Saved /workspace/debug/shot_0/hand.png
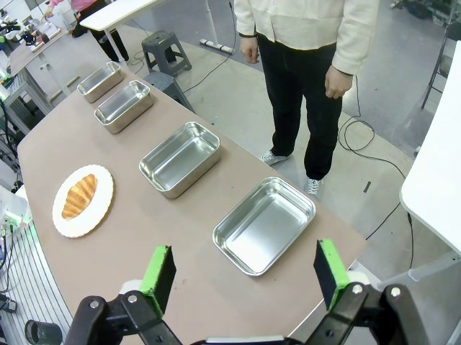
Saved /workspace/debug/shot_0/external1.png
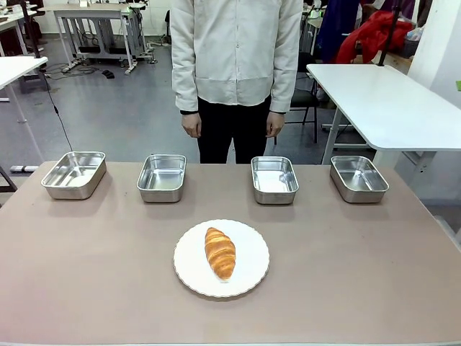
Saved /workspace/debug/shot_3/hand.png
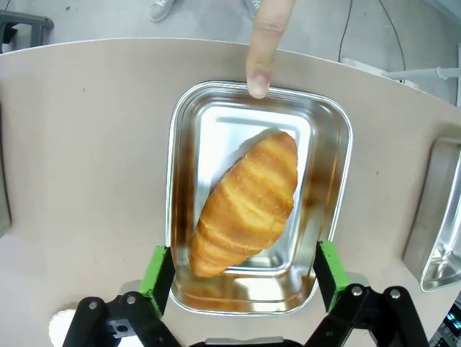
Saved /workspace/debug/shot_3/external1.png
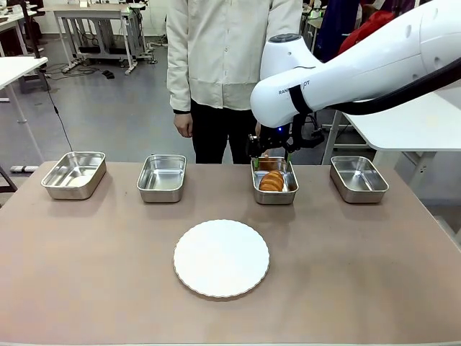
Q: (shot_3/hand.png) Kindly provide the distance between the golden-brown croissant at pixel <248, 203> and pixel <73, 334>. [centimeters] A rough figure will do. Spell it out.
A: fifteen centimetres
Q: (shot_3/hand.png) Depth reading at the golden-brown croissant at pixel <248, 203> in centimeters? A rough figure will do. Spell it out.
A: nineteen centimetres
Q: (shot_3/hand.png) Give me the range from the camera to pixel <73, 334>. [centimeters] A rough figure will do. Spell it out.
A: seven centimetres
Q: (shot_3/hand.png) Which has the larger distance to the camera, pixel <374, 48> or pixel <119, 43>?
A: pixel <374, 48>
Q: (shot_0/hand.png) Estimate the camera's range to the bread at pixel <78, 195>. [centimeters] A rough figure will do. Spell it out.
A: sixty-one centimetres
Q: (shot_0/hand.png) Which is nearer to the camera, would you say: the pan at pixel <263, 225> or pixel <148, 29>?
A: the pan at pixel <263, 225>
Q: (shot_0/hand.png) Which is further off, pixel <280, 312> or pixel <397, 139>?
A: pixel <397, 139>
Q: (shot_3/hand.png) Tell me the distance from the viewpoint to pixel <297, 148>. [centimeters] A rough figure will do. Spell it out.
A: twenty-three centimetres
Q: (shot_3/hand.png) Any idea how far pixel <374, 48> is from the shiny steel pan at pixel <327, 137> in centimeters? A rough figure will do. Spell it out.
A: one hundred seventeen centimetres
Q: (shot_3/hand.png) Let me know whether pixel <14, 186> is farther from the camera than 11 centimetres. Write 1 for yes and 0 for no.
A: 1
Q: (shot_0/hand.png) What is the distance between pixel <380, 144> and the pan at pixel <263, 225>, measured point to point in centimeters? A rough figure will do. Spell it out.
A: one hundred forty-six centimetres
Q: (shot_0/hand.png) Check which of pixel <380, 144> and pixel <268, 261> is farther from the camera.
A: pixel <380, 144>
